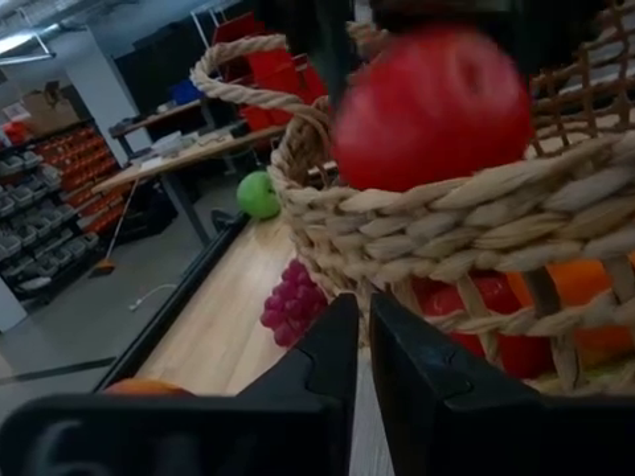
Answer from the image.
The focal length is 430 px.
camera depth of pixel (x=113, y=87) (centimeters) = 518.1
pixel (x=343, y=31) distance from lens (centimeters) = 19.9
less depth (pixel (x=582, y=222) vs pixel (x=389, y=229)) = pixel (x=582, y=222)
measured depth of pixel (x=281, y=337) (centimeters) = 40.3
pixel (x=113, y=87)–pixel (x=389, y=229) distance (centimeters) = 588.6
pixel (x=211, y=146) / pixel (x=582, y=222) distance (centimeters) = 271.9
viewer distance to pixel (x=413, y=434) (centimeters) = 7.2
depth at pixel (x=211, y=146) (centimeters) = 266.8
